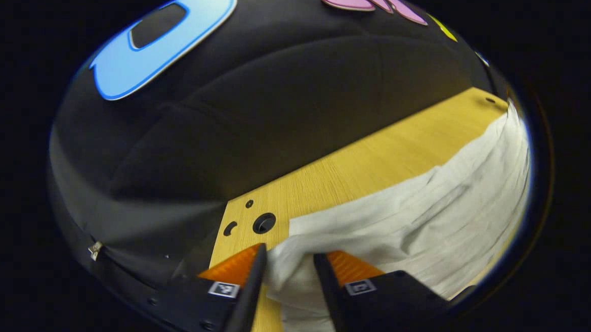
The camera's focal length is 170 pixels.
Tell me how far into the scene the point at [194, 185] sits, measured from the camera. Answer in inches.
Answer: ~13.4 inches.
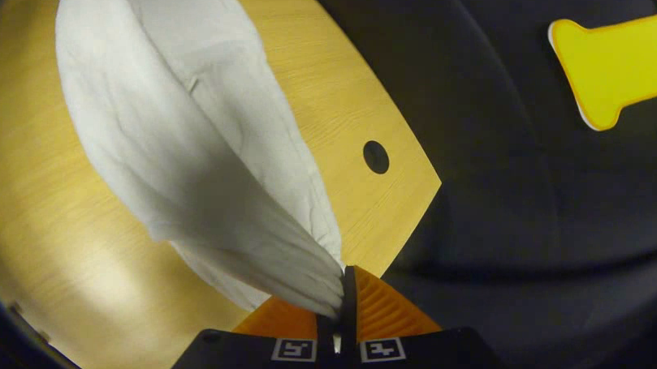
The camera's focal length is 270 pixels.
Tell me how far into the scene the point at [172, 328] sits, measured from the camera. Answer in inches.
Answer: ~6.5 inches.
